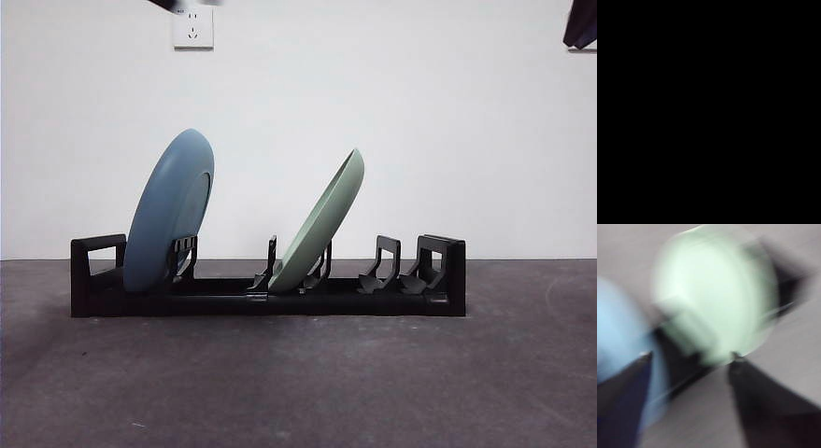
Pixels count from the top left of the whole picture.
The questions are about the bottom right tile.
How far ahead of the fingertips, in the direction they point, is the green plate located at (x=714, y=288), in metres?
Roughly 0.277 m
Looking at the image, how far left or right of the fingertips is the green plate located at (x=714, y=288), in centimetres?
3.6 cm right
